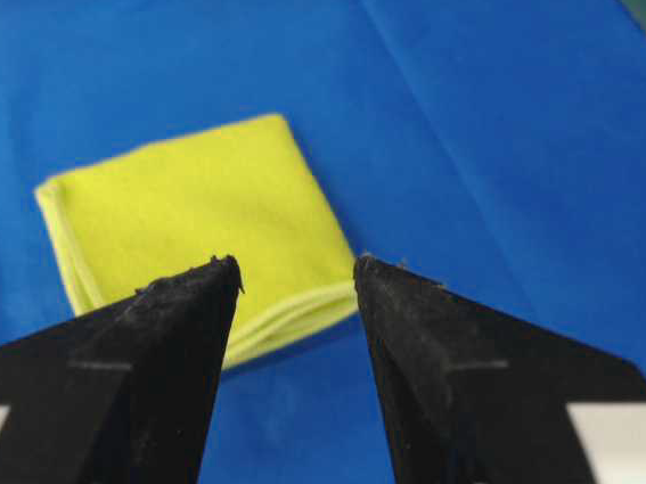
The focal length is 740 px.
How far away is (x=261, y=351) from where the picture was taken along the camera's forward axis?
1.253ft

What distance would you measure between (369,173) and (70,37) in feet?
0.78

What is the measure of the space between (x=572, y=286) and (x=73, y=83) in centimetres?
33.8

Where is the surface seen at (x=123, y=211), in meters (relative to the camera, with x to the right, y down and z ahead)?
(-0.114, -0.018, 0.421)

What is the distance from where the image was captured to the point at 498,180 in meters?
0.45

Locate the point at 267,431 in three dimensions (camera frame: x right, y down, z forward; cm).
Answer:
(-2.7, 9.3, 36.3)

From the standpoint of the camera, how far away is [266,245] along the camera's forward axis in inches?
15.99

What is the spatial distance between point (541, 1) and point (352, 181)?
0.711ft

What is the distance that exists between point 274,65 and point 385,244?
16.0 cm

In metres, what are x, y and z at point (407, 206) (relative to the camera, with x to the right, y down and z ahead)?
(0.050, -0.021, 0.437)

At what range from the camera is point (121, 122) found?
470 mm

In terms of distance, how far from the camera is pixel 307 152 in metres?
0.46

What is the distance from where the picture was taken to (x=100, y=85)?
487 millimetres

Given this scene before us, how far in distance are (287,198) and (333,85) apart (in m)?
0.10

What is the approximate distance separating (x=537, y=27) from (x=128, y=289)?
33.6 cm

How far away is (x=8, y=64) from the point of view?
496 millimetres

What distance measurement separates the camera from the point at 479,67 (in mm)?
501

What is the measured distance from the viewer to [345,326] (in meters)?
0.40
